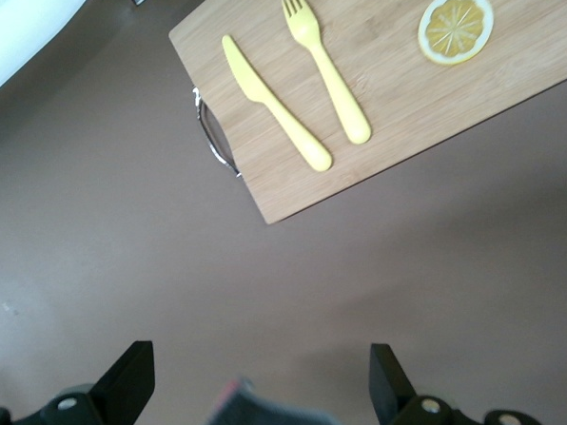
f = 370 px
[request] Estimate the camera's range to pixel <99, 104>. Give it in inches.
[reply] Roughly 18.3 inches.
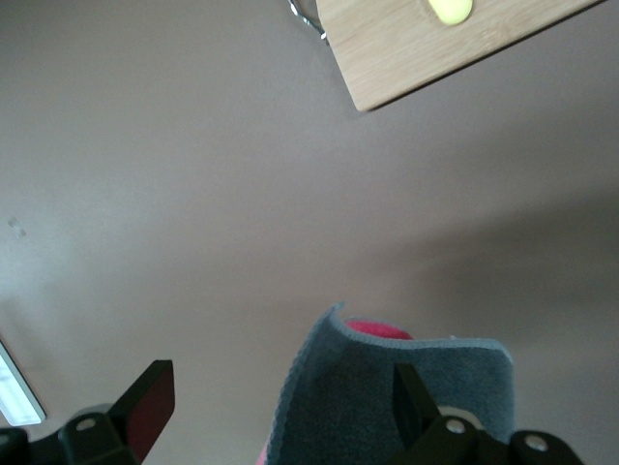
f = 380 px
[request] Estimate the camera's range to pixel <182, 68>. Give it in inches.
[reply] Roughly 13.9 inches.
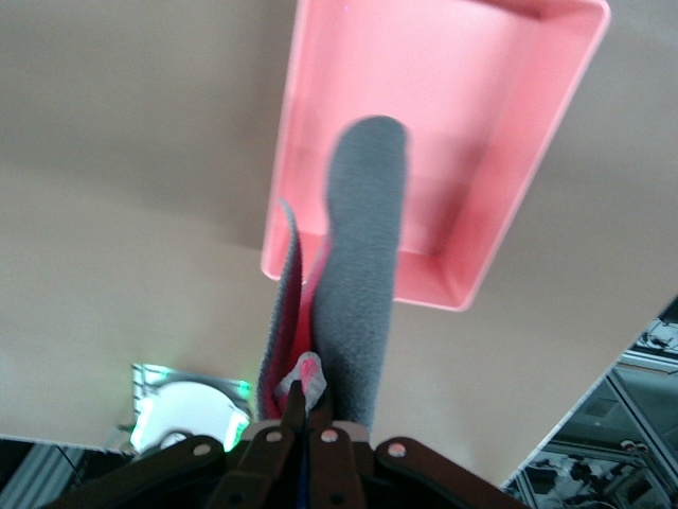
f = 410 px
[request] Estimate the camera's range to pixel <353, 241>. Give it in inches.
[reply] Roughly 7.3 inches.
